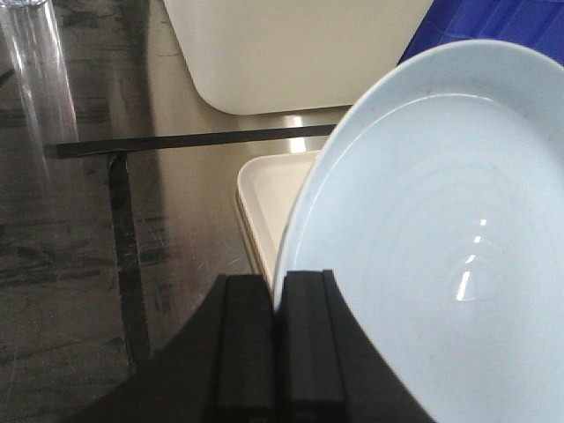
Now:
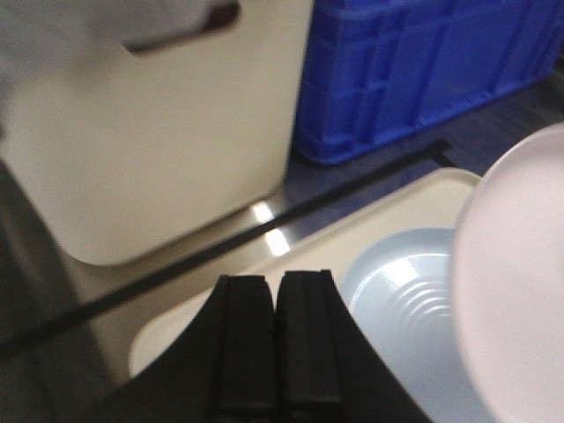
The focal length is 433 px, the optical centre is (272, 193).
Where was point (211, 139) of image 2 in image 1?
[346, 33]
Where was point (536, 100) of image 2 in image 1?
out of view
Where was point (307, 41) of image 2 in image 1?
out of view
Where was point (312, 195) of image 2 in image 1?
hidden
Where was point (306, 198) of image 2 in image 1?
hidden
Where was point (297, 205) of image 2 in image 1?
hidden
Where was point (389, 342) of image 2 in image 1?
[436, 232]
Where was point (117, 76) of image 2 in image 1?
out of view
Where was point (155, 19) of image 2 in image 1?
out of view
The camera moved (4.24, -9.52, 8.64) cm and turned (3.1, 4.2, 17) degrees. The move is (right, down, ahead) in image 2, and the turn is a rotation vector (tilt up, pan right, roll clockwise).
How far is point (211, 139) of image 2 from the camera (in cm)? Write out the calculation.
In image 1: (346, 33)
Lens distortion: small
Corrected for the turn = (346, 33) rotated by (-3.1, -4.2, -17) degrees = (268, 50)
Shift in y = 50 - 139 = -89 px
Pixels from centre = 50 - 193 = -143 px
Depth = (focal length × move down - pixels from centre × move ahead) / shift = (433 × (-9.52) - (-143) × 8.64) / (-89) = (-4122.16 - (-1235.52)) / (-89) = -2886.64 / (-89) = 32.4 cm
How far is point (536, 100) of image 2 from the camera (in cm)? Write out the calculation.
In image 1: out of view, so can't triangulate
Estimated depth ≈ 57.2 cm
